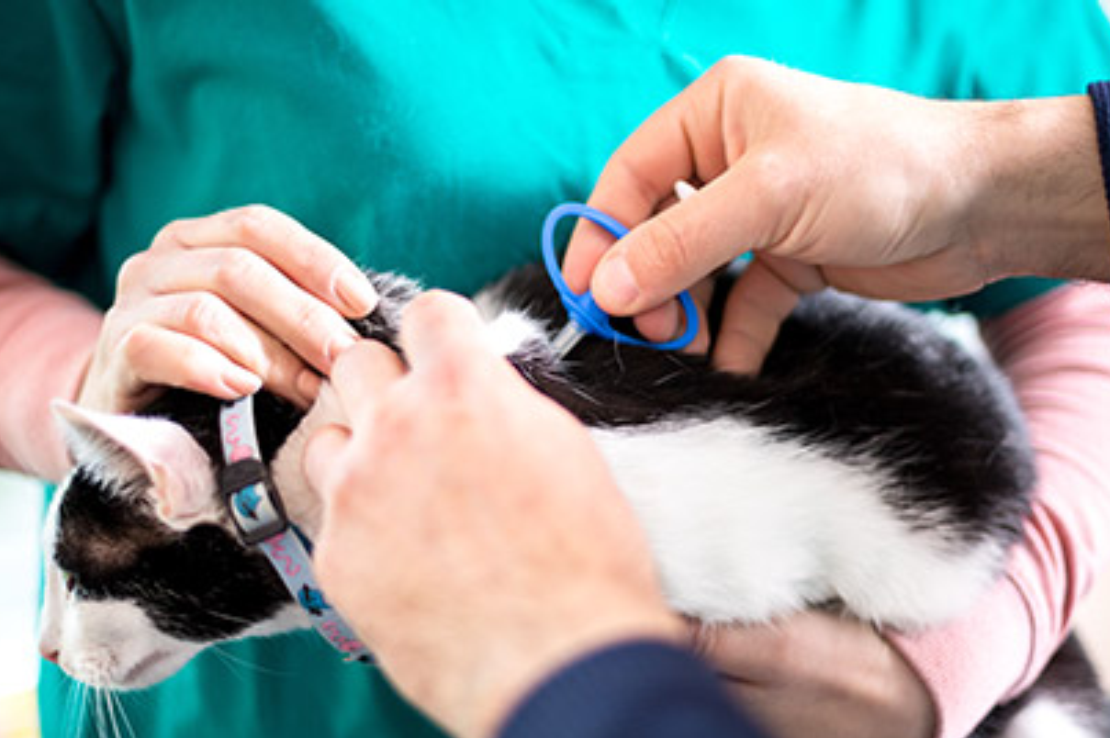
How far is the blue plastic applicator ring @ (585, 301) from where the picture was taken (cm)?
Roughly 44.8 centimeters
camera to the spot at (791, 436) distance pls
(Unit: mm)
Roughly 460 millimeters
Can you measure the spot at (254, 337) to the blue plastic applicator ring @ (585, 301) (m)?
Roughly 0.087 meters
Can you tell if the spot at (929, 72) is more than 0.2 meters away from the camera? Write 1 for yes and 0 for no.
1
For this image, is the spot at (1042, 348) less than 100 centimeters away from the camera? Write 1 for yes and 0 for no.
1
